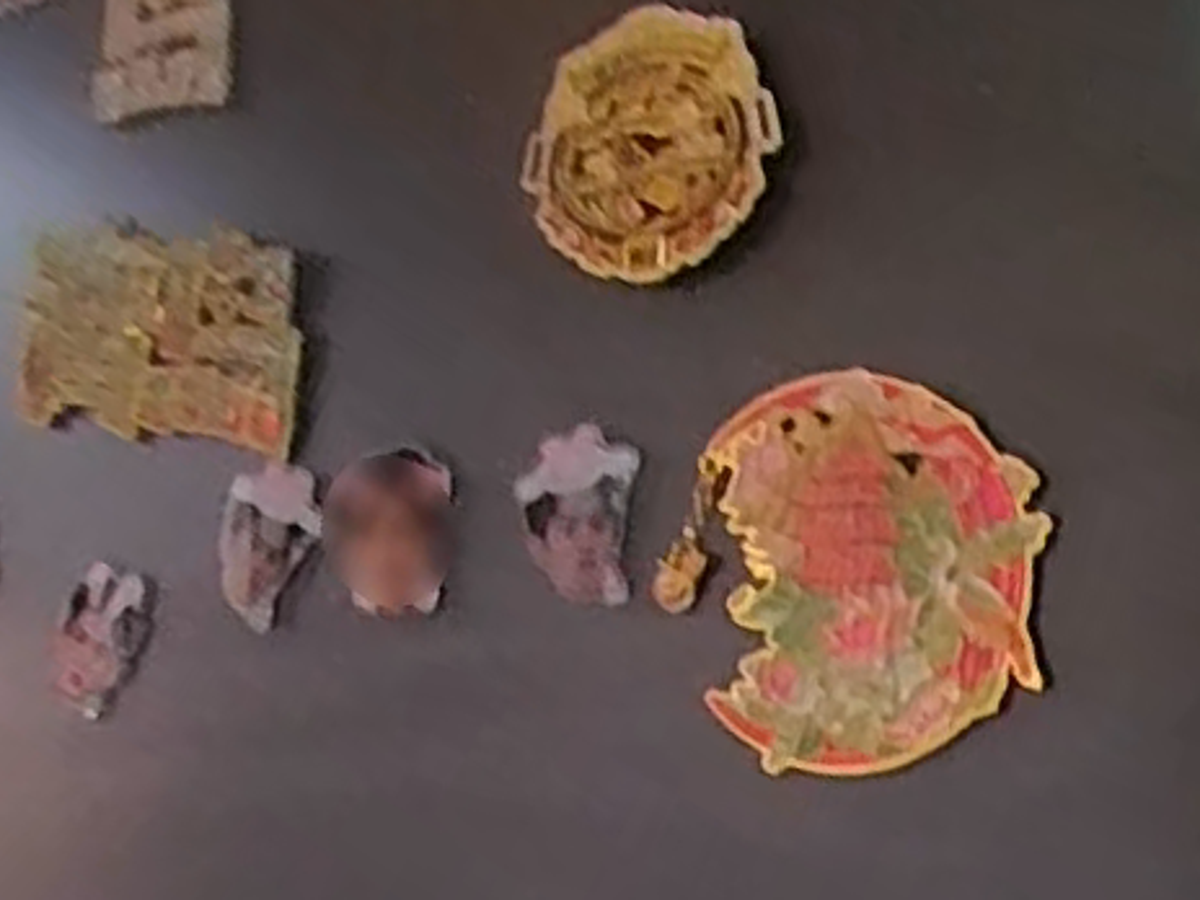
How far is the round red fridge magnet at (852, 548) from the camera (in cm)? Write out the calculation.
Opposite edges: (852, 369), (852, 775)
Real span ≈ 8.0 cm
Span in the image = 775 - 369 = 406 px
Focal length ≈ 1520 px
Distance = focal length · real span / span in the image = 1520 · 8.0 / 406 = 30.0 cm
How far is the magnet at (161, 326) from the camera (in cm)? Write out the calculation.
Opposite edges: (20, 341), (304, 341)
Real span ≈ 7.6 cm
Span in the image = 304 - 20 = 284 px
Distance = focal length · real span / span in the image = 1520 · 7.6 / 284 = 40.7 cm
